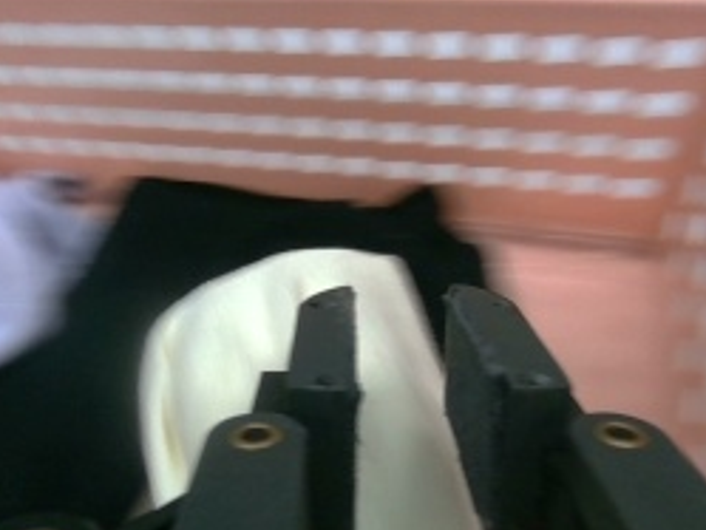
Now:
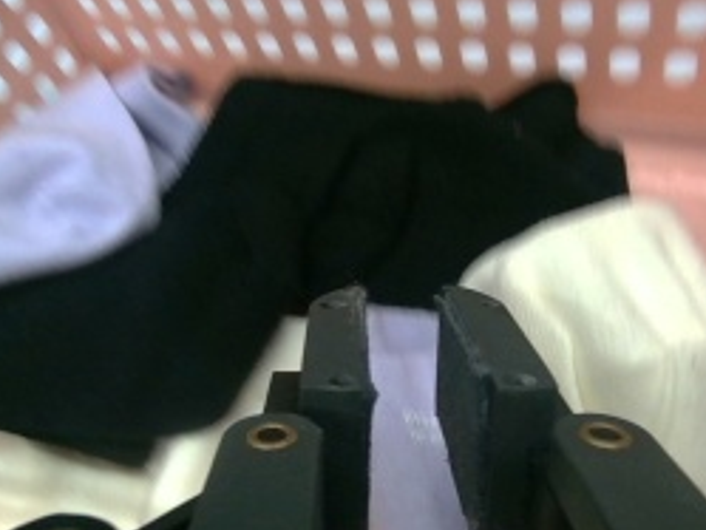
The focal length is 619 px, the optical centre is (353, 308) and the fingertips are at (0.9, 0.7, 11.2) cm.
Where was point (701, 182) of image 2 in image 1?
[552, 281]
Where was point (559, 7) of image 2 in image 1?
[430, 124]
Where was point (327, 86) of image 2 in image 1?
[225, 188]
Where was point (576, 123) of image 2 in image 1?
[441, 227]
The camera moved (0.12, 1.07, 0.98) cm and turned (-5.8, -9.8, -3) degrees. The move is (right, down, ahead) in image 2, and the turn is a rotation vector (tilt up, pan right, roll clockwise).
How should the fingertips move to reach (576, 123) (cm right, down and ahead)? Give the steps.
Match in image 1: (441, 227)
Lens distortion: small
Corrected for the turn = (441, 227) rotated by (5.8, 9.8, 3) degrees = (562, 165)
Disparity in y = 165 − 123 = 42 px
Pixels from centre = 165 − 308 = -143 px
Depth = (focal length × move down − pixels from centre × move ahead) ÷ disparity = (619 × 1.07 − (-143) × 0.98) ÷ 42 = (662.33 − (-140.14)) ÷ 42 = 802.47 ÷ 42 = 19.1 cm
Right of the camera = (x − centre x) × depth ÷ focal length = (576 − 353) × 19.1 ÷ 619 = 6.9 cm
Down from the camera = (y − centre y) × depth ÷ focal length = (123 − 308) × 19.1 ÷ 619 = -5.7 cm
From the fingertips = (right, down, depth) − fingertips = (6.9, -5.7, 19.1) − (0.9, 0.7, 11.2) = (6.0, -6.4, 7.9) cm
Would closing now pinch that exact spot? no
